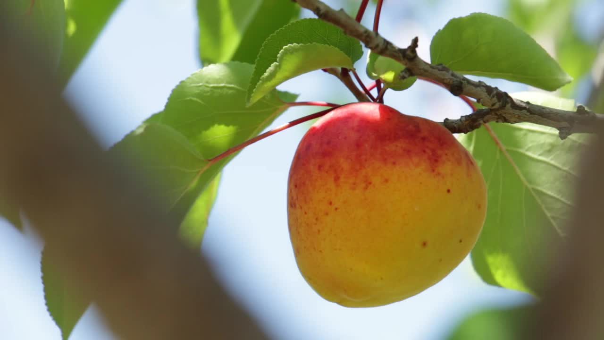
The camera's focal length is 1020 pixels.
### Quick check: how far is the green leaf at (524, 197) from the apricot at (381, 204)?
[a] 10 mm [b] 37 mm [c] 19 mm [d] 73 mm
d

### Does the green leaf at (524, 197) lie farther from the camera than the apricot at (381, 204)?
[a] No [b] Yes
b

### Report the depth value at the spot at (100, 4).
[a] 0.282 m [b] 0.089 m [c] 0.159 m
a

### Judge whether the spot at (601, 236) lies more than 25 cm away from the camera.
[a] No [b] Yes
a

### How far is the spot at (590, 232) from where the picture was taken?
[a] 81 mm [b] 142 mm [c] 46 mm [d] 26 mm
b

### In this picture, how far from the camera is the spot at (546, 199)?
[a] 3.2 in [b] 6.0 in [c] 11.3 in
c

